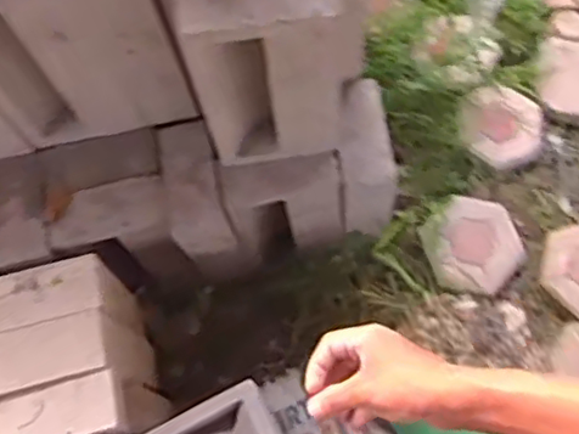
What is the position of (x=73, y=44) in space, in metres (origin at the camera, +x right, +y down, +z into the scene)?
(-0.318, -0.258, 1.048)

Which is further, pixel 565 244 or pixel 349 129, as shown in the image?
pixel 565 244

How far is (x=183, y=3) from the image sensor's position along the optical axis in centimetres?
88.4

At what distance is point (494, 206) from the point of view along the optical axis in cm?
151.9

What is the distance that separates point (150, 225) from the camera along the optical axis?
1.216 metres

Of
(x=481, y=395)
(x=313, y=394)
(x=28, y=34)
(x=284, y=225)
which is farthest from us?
(x=284, y=225)

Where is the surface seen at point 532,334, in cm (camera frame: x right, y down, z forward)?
(50.3, 23.9, 147.4)

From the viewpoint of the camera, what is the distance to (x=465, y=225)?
4.946 feet

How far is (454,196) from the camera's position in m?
1.508

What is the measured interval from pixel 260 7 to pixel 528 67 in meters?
0.980

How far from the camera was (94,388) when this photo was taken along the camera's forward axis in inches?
45.07

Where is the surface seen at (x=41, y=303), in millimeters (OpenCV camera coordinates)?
(-391, 131, 1180)

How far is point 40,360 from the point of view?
1.161m

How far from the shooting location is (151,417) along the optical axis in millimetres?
1255

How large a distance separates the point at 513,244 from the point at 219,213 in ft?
2.172

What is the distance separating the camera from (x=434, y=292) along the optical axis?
1.498 meters

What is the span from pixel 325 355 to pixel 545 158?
113.9cm

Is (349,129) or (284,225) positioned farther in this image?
(284,225)

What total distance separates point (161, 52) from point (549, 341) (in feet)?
3.191

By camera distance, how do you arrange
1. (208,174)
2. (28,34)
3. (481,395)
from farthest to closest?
1. (208,174)
2. (28,34)
3. (481,395)

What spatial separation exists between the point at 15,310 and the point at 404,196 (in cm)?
76.5

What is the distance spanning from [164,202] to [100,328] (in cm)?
22.2
